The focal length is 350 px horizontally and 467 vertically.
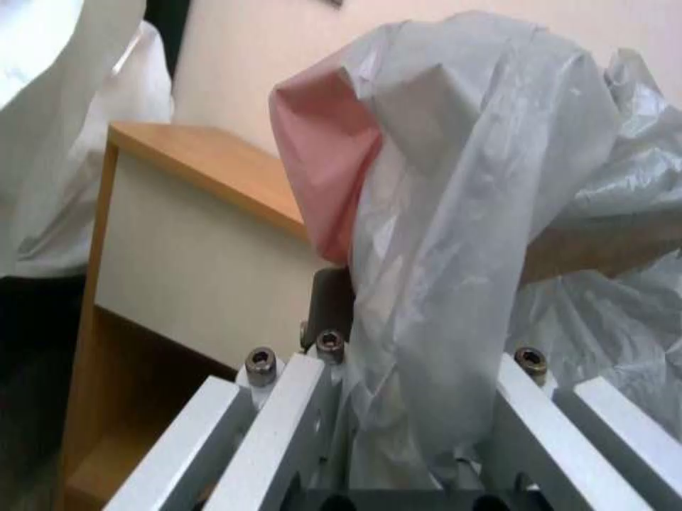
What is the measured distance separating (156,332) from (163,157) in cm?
15.5

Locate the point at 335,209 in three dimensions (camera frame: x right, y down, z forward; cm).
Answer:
(-0.2, -1.1, 11.7)

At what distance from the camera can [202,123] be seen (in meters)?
0.672

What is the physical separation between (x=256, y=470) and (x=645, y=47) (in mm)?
874

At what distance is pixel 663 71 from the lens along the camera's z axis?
2.105 ft

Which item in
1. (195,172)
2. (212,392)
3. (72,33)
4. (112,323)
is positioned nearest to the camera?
(212,392)

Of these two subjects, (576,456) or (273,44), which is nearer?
(576,456)

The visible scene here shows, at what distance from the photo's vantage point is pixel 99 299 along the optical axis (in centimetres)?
39.5

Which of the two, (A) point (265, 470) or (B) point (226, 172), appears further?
(B) point (226, 172)

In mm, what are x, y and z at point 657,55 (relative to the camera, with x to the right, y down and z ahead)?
(582, -276, 637)

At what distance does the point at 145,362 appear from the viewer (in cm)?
58.9

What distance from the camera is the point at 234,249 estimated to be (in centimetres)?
37.4

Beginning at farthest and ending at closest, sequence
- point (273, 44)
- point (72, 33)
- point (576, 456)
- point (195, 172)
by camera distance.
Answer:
point (273, 44) → point (195, 172) → point (72, 33) → point (576, 456)

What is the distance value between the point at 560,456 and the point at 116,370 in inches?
22.75

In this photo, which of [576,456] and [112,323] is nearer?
[576,456]

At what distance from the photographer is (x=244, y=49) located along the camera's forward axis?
64.6 centimetres

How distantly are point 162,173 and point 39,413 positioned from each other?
1.462ft

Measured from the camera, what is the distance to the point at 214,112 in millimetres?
669

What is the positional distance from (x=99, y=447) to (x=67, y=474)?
0.172 ft

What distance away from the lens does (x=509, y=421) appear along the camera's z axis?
0.245ft

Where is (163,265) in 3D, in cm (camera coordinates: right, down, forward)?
(-19.7, 0.9, 38.2)

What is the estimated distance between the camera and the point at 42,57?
6.06 inches

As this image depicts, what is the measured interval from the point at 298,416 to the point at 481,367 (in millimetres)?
41
